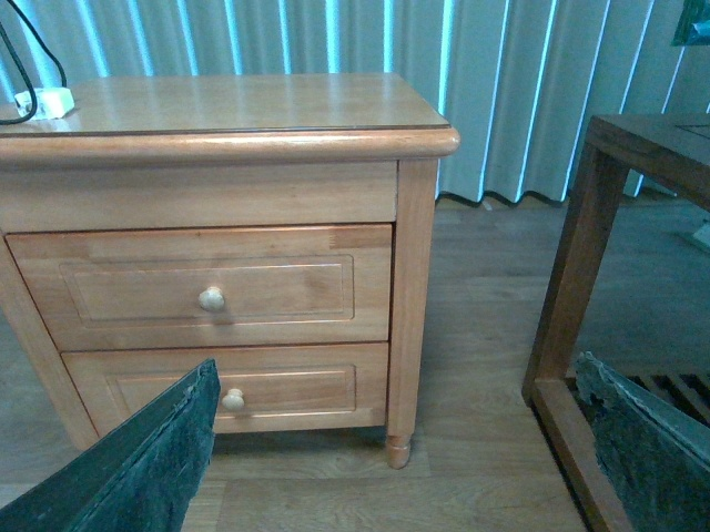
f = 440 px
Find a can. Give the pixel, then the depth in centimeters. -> I'd need a view that shows the can, and this one doesn't.
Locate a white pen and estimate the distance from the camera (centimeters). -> I don't see a white pen.
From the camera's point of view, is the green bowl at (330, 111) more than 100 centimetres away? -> This photo doesn't show any green bowl.
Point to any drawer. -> (205, 286)
